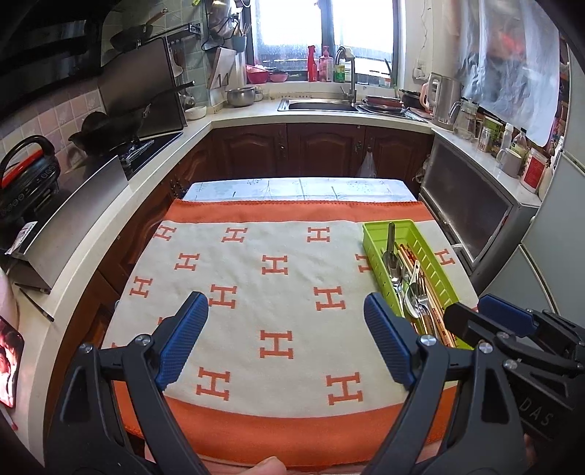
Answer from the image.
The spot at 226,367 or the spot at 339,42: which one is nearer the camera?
From the camera's viewpoint, the closer of the spot at 226,367 and the spot at 339,42 is the spot at 226,367.

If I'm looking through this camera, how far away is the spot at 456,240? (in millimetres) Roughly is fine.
The depth of the spot at 456,240 is 738 mm.

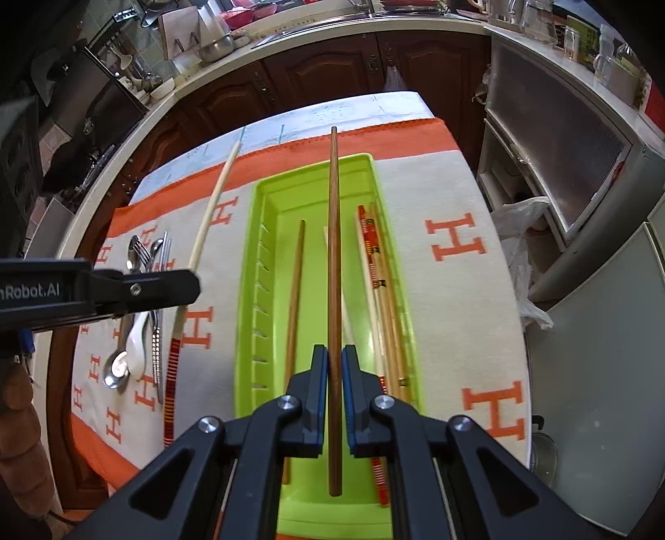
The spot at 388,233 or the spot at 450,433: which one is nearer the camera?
From the camera's viewpoint, the closer of the spot at 388,233 and the spot at 450,433 is the spot at 450,433.

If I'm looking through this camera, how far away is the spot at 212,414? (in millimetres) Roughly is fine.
The depth of the spot at 212,414 is 191 mm.

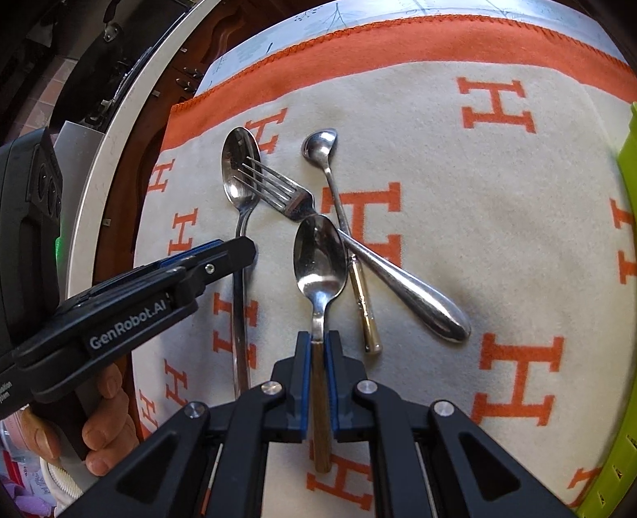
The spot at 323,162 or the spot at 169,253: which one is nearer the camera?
From the camera's viewpoint, the closer of the spot at 323,162 and the spot at 169,253 is the spot at 323,162.

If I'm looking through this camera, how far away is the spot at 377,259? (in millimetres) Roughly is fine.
The depth of the spot at 377,259 is 120 mm.

